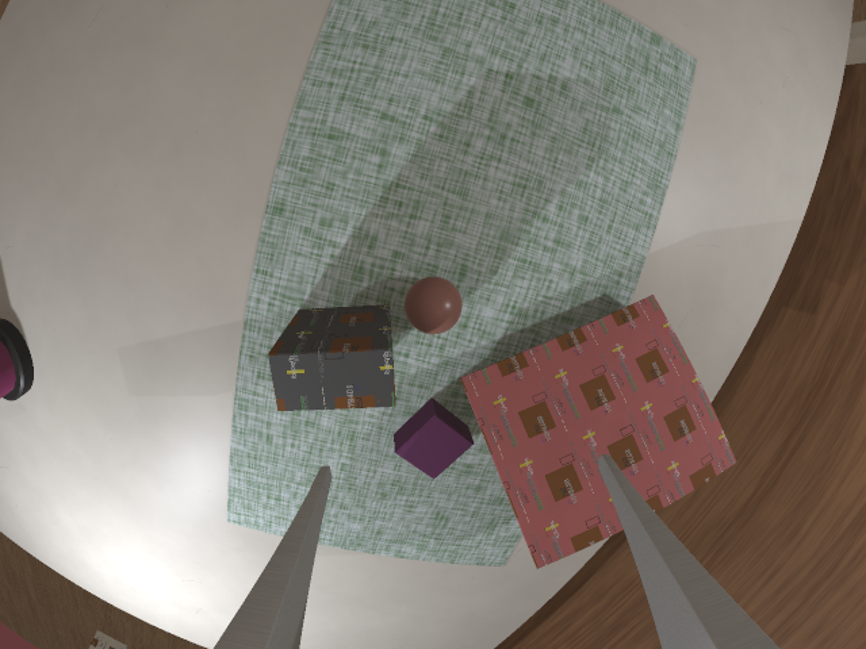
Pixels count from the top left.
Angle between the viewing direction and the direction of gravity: 19 deg
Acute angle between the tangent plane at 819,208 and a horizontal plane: 90 deg
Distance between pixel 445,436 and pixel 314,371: 6 inches
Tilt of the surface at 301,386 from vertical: 90 deg
